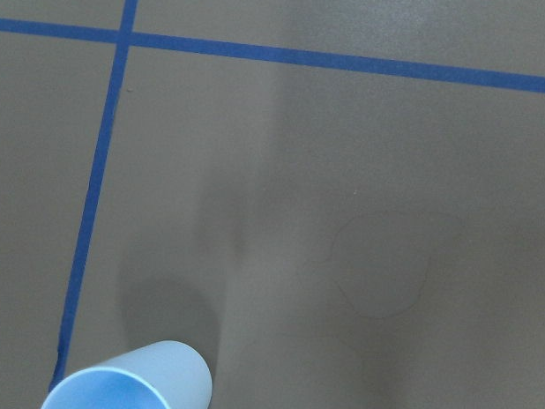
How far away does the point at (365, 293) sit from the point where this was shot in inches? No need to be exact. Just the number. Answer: 10
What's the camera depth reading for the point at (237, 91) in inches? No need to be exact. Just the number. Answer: 11
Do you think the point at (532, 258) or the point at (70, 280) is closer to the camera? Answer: point at (532, 258)
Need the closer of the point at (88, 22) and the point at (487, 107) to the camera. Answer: point at (487, 107)
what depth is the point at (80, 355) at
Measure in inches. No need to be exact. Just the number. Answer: 11
